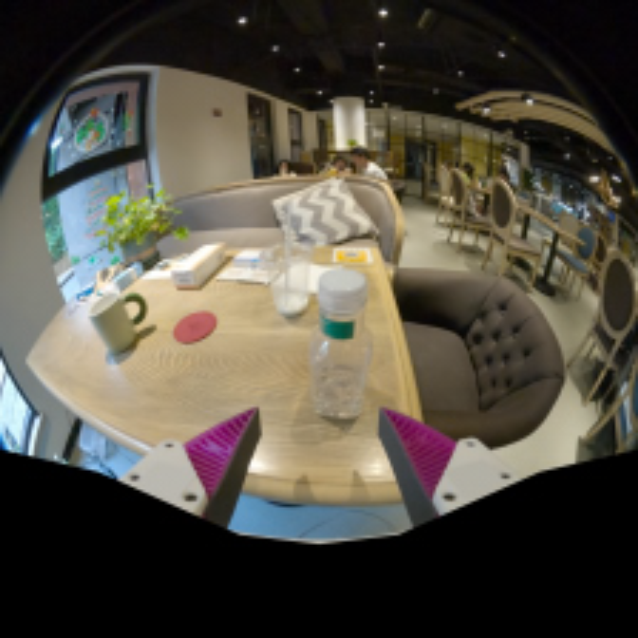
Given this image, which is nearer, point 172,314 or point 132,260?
point 172,314

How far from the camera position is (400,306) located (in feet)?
2.650

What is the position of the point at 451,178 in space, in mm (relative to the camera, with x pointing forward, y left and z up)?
(2226, -1520, 1614)

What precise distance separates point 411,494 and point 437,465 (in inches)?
0.66

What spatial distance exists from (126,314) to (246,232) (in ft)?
4.175

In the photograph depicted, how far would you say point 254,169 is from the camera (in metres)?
3.543

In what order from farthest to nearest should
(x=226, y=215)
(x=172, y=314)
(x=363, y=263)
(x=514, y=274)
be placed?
(x=514, y=274) → (x=226, y=215) → (x=363, y=263) → (x=172, y=314)

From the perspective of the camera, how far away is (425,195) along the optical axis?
5.029 m

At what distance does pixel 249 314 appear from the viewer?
441 millimetres

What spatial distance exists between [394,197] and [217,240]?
107.6 centimetres

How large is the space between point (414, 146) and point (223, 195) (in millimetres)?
5473

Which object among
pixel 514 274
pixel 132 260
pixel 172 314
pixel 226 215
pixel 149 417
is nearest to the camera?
pixel 149 417

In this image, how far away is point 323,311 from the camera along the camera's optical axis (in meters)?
0.203

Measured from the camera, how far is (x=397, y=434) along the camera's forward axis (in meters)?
0.117

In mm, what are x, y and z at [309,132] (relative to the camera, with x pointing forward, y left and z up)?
(4904, 259, 4613)

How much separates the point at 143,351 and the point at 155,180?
2.052 m

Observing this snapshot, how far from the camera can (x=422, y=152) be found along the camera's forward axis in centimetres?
468.4

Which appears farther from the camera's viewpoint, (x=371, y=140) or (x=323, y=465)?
(x=371, y=140)

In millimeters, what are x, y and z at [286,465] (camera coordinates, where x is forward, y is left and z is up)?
(224, 34, -153)

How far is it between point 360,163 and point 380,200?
5.043ft

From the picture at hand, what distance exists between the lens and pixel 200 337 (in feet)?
1.282

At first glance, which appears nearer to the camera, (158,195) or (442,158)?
(158,195)

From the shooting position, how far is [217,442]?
106 millimetres
